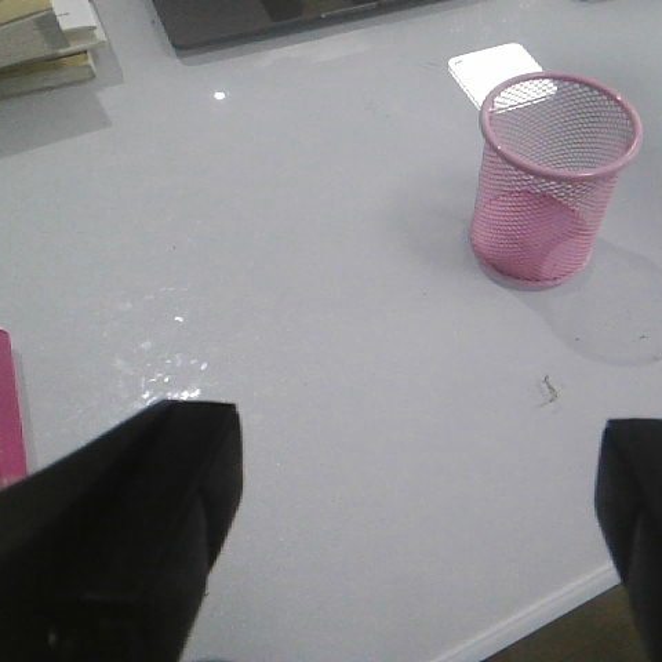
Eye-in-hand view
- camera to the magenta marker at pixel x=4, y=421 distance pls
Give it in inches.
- ~13.9 in.
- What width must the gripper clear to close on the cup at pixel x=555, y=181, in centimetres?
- ~7.7 cm.
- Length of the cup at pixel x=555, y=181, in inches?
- ~5.0 in.
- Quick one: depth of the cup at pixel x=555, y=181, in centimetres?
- ~35.4 cm.
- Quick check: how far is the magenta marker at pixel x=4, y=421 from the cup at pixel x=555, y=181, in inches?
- ~12.2 in.
